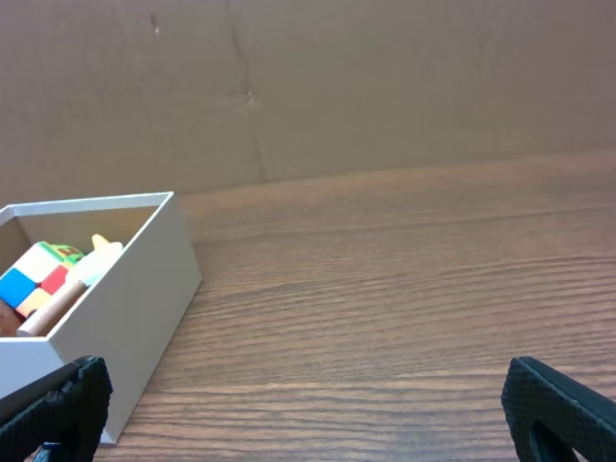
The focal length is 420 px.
Tell me how much more distant the spot at pixel x=1, y=135 is than the spot at pixel x=596, y=235. Tell me briefly.

Just about 190mm.

Tell me how much more distant the spot at pixel x=329, y=185 is than the spot at pixel x=567, y=439. Tell me briefly.

Just about 526mm.

what depth is the spot at pixel x=4, y=45 at
Tell me briefly.

Close to 537mm.

distance from camera to the spot at pixel x=145, y=123? Tell me briefly.

591mm from the camera.

Checking: how far is the spot at pixel x=538, y=44 from my camera right now? Tell me briefly.

Depth: 526mm.

Measure how far the spot at pixel x=1, y=135 and the spot at pixel x=596, y=235 are from each other. Tell me briefly.

Straight line: 776mm.

